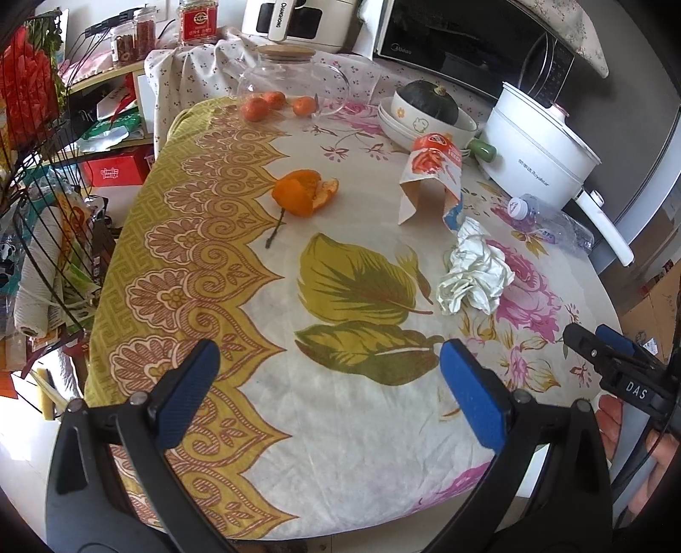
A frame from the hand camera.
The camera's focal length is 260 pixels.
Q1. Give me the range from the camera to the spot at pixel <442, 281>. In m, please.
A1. Approximately 0.209 metres.

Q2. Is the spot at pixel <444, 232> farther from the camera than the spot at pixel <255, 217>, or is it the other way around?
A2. It would be the spot at pixel <444, 232>.

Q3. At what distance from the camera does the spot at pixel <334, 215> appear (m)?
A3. Looks like 0.259 metres.

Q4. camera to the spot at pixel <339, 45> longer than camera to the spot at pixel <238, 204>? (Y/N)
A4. Y

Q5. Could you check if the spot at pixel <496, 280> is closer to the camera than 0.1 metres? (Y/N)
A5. N

